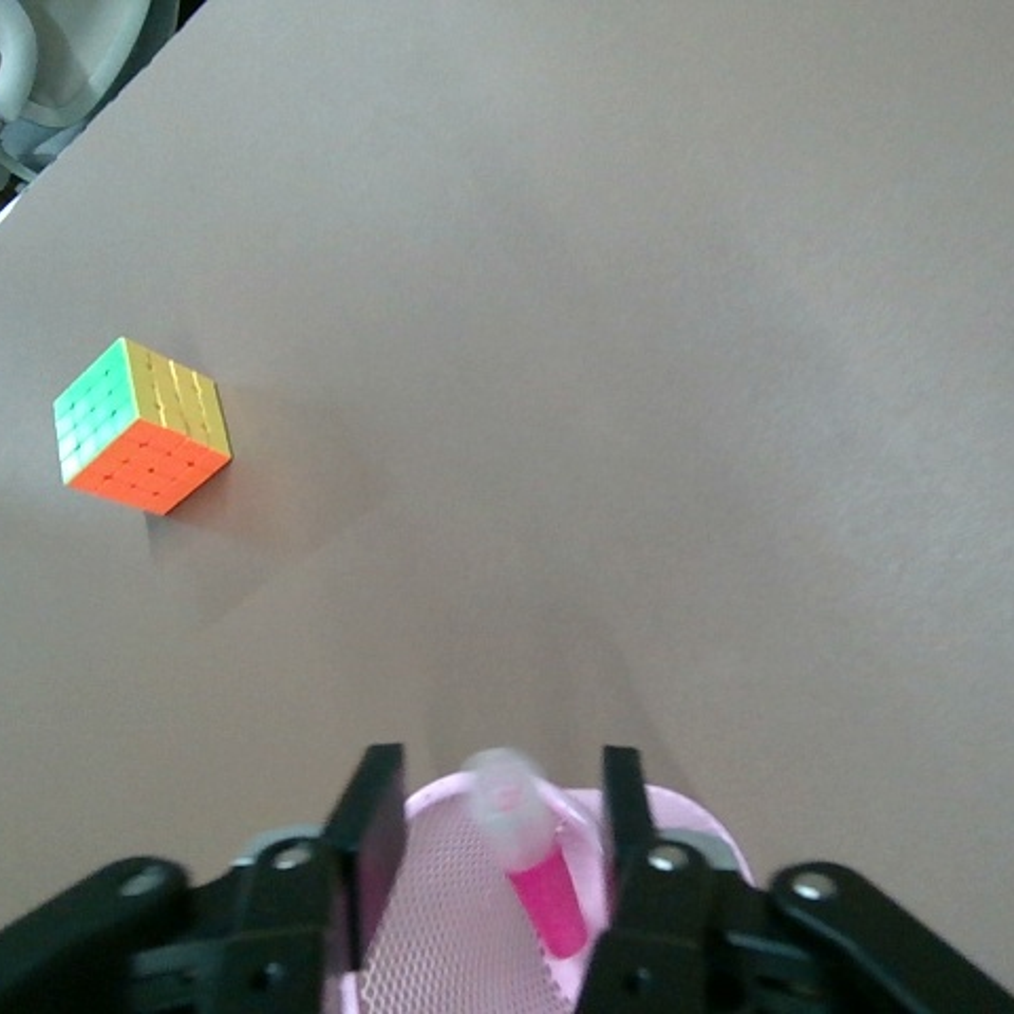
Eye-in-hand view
Quick check: width of the colourful puzzle cube? Say it as you would aloud.
nine centimetres
Along the viewing direction, how far away is the colourful puzzle cube? Say it as you would aloud.
forty centimetres
The pink marker at column 546, row 898 to the colourful puzzle cube at column 144, row 427, how far? Say it as you would aloud.
thirty-one centimetres
